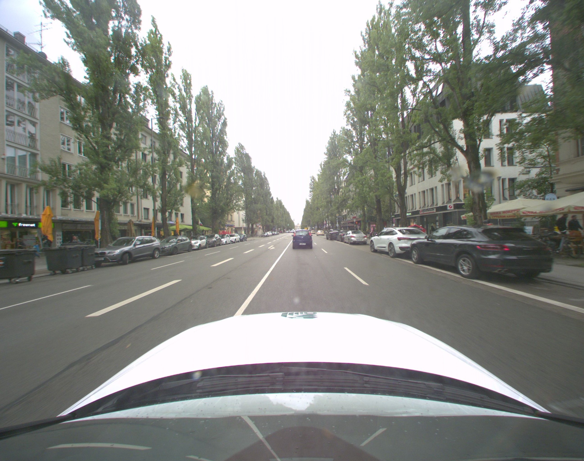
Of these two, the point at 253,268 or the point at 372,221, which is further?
the point at 372,221

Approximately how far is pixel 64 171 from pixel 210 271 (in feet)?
58.0

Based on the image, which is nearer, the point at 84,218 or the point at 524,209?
the point at 524,209

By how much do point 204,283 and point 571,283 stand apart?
32.3 feet

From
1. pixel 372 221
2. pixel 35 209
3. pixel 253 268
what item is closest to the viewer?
pixel 253 268

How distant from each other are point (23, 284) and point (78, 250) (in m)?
2.90

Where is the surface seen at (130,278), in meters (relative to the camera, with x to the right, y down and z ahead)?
(-6.16, 1.82, 8.15)

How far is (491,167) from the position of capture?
24192 millimetres

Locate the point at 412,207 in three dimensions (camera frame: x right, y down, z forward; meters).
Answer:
(18.23, -3.36, 34.30)

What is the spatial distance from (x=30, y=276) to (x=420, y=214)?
1462 inches

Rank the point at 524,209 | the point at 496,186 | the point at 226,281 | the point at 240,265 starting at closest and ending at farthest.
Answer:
the point at 226,281, the point at 240,265, the point at 524,209, the point at 496,186

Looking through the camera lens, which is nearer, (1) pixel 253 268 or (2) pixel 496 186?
(1) pixel 253 268

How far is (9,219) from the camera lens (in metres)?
17.5

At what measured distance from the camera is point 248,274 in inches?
298

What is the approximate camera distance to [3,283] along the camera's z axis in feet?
28.9

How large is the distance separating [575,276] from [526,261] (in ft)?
6.27

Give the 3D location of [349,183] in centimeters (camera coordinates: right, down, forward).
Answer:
(920, -780, 3768)

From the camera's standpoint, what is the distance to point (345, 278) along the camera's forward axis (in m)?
6.93

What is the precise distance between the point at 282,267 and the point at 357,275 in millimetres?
3176

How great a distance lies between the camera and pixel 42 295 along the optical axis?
6314 mm

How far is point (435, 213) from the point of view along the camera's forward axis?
2824 cm

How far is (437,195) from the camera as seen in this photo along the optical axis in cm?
2799

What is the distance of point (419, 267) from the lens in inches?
327
